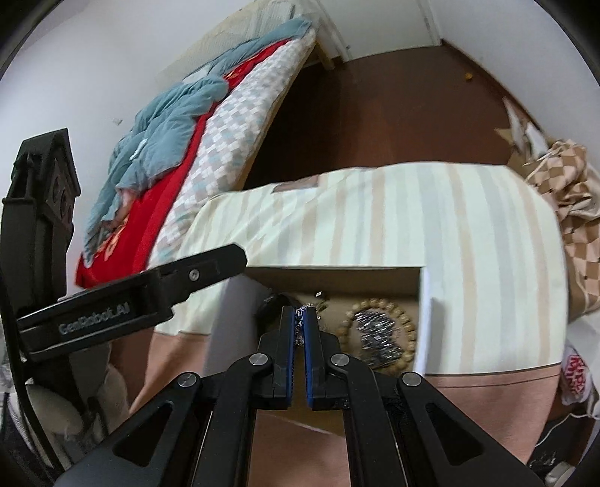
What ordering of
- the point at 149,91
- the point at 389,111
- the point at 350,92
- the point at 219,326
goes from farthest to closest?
the point at 149,91
the point at 350,92
the point at 389,111
the point at 219,326

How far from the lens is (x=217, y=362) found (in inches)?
7.69

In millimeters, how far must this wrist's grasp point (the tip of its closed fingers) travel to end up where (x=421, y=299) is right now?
76

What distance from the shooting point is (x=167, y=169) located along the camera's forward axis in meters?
0.544

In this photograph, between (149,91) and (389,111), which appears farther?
(149,91)

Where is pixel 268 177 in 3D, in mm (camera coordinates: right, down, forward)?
(-154, -398, 1142)

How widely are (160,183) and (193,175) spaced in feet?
0.484

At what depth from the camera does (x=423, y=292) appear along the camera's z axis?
12.7 cm

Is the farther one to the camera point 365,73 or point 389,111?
point 365,73

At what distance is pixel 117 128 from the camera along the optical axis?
4.574 feet

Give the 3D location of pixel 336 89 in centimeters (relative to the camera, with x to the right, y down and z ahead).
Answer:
(26.3, -113.1, 127.8)

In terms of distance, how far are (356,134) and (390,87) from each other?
1.664ft

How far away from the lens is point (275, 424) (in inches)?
7.74

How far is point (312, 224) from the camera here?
277 mm

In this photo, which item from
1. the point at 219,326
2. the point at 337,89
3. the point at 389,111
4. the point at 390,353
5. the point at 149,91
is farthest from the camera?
the point at 149,91

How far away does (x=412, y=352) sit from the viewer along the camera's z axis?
0.547ft

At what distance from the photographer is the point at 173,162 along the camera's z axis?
1.732ft

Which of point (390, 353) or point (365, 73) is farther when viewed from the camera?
point (365, 73)

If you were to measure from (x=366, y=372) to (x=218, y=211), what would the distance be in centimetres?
39.5

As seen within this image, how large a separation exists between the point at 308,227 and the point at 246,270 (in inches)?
3.90

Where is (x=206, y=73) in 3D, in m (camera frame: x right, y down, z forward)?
(-0.798, -1.571, 1.423)

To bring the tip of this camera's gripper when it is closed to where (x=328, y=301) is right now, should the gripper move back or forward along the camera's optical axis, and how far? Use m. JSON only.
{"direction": "forward", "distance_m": 0.101}

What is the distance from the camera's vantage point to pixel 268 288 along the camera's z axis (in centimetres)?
25.8

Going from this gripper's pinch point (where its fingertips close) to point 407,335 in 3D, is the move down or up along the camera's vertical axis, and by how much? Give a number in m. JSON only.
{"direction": "down", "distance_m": 0.033}

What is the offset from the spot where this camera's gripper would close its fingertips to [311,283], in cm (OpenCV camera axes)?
(1.1, -1.0, 8.1)

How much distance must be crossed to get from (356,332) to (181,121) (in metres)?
0.735

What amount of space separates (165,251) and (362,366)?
1.488 feet
